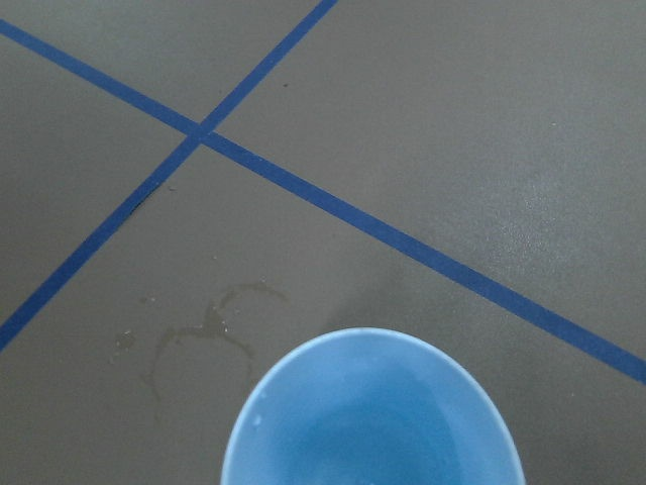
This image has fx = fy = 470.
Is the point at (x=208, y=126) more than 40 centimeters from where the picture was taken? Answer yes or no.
no
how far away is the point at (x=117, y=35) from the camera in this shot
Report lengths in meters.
The distance from the camera to the point at (x=117, y=35) is 0.310 meters.
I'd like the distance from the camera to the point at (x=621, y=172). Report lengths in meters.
The camera is separated from the point at (x=621, y=172) by 0.244 meters.
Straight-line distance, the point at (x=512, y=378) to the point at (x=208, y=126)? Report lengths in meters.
distance from the point at (x=512, y=378) to the point at (x=208, y=126) is roughly 0.207 meters
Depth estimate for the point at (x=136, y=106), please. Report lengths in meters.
The range from the camera to the point at (x=136, y=106) is 0.281 meters.
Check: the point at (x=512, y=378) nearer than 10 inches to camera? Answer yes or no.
yes
